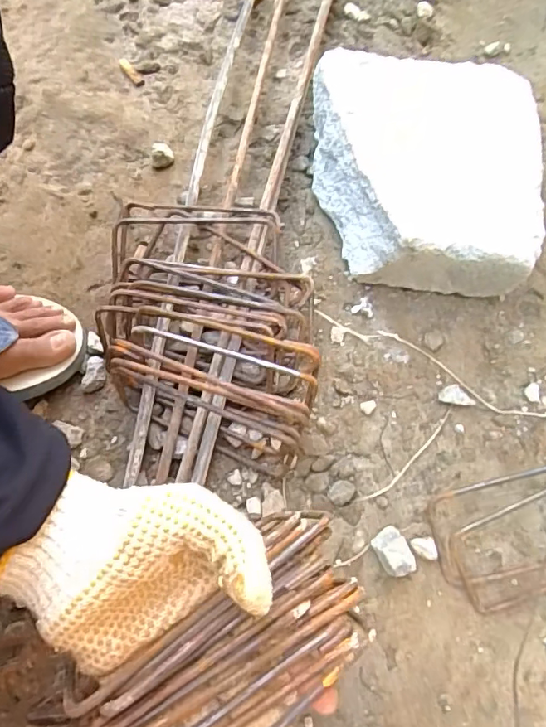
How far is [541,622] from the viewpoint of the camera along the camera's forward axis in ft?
1.329

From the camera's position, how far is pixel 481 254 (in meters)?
0.402

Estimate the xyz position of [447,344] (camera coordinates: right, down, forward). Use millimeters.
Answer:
(152, -17, 458)

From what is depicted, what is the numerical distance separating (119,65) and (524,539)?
61.3cm

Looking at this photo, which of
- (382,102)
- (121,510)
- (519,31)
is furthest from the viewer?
(519,31)

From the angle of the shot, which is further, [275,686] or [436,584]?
[436,584]

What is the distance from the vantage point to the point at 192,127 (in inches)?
21.31

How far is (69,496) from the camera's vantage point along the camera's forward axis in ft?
0.819

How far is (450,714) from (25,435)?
1.169 feet

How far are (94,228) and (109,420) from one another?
0.648 feet

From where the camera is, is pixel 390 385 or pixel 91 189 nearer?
pixel 390 385

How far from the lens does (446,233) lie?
15.72 inches

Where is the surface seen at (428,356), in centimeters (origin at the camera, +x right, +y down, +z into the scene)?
(13.4, -0.7, 45.4)

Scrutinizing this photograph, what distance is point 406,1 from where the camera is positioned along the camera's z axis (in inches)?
22.56

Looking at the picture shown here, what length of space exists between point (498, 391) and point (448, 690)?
23.1 centimetres

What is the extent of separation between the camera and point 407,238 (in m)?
0.402

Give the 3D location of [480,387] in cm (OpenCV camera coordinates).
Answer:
(17.6, 2.0, 44.9)

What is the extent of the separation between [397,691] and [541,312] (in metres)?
0.333

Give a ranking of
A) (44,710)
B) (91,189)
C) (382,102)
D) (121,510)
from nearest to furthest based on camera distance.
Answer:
(121,510) < (44,710) < (382,102) < (91,189)

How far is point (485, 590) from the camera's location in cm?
40.7

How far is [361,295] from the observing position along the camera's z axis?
47.2 centimetres

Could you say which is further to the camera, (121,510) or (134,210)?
(134,210)

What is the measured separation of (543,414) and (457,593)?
16.2 cm
